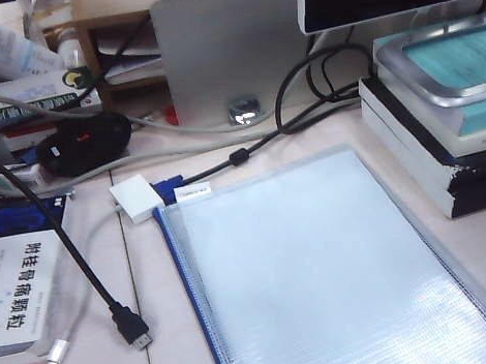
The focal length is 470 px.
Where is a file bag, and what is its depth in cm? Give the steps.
Location: (344, 303)
Endpoints: (215, 362), (458, 263)
Size in the image = √((458 − 215)² + (362 − 263)²) = 262 px
True size ≈ 24.4 cm
Depth = focal length × true size / size in the image = 470 × 24.4 / 262 = 43.8 cm
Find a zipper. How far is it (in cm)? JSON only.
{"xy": [210, 332], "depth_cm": 40.8}
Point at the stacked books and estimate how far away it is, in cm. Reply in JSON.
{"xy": [484, 107], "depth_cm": 45.7}
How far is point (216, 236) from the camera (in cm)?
48.9
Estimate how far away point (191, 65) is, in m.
0.56
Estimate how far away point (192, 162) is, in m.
0.57
